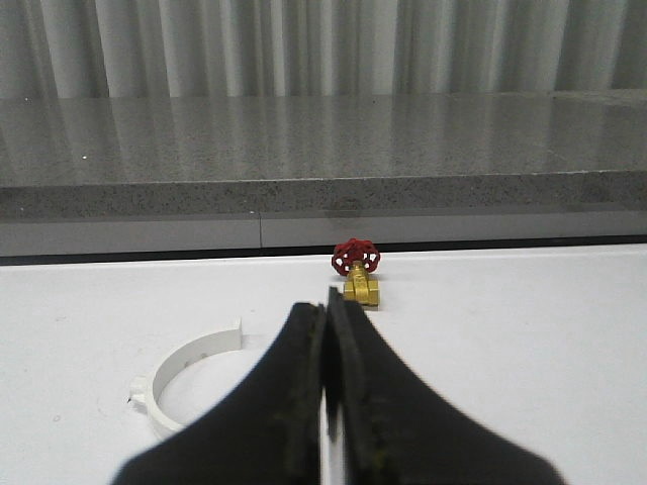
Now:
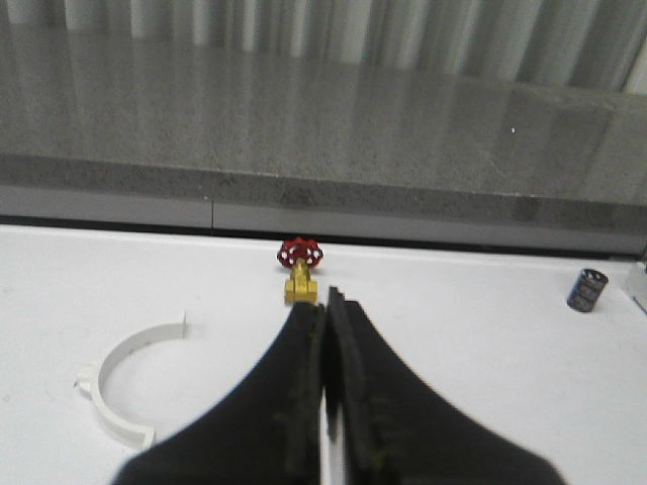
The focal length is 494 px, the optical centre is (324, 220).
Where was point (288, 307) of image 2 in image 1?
hidden
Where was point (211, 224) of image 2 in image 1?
[261, 243]
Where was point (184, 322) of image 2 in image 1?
[240, 333]
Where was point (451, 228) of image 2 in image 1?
[515, 221]
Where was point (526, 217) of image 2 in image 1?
[598, 198]
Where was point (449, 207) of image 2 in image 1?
[510, 195]
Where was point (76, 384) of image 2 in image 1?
[130, 399]
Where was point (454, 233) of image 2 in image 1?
[519, 227]
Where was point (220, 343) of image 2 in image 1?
hidden
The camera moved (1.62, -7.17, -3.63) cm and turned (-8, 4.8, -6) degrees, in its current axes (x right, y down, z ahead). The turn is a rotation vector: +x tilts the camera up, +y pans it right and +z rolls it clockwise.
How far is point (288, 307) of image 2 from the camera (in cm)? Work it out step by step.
Match in image 1: hidden, so can't triangulate
Depth by eye ≈ 52.4 cm
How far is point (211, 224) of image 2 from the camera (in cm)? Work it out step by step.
Match in image 1: (261, 243)
Lens distortion: small
Corrected for the turn = (261, 243) rotated by (8, -4.8, 6) degrees = (220, 165)
Shift in y = 165 - 224 = -59 px
Pixels from centre = 165 - 220 = -55 px
Depth = (focal length * move down - pixels from centre * move ahead) / shift = (494 * (-7.17) - (-55) * (-3.63)) / (-59) = (-3541.98 - 199.65) / (-59) = -3741.63 / (-59) = 63.4 cm
